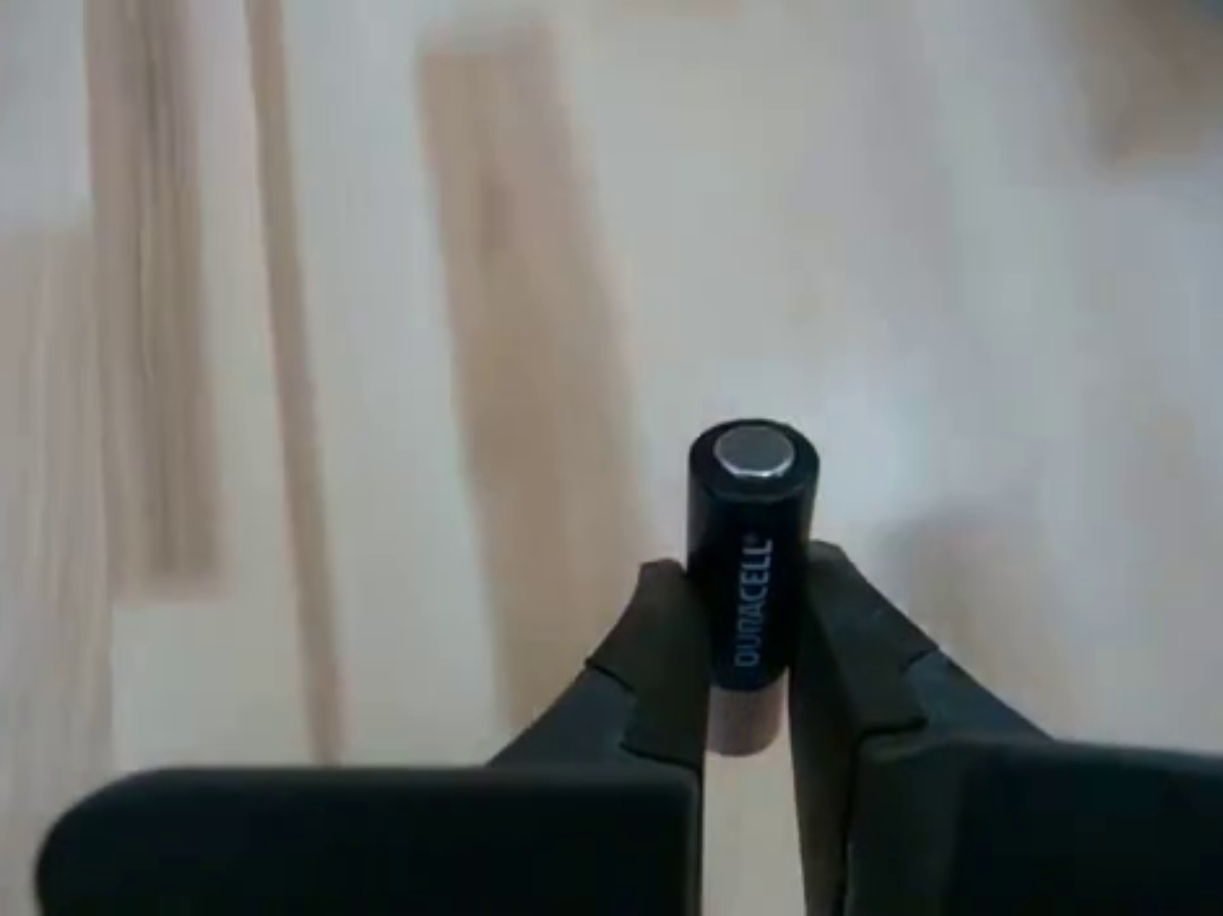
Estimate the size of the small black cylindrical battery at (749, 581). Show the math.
Real span ≈ 3.2 cm
Edge pixels: (745, 691), (756, 421)
Span in pixels = √((756 - 745)² + (691 - 421)²) = 270 px
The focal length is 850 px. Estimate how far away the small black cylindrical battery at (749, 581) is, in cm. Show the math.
Distance from the camera = focal length × real span / span in pixels = 850 × 3.2 / 270 = 10.1 cm
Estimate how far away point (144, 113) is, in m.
0.225
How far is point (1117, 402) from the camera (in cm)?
20.5
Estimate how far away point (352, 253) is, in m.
0.215
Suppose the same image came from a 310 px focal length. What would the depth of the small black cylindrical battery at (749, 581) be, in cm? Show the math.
Distance from the camera = focal length × real span / span in pixels = 310 × 3.2 / 270 = 3.7 cm
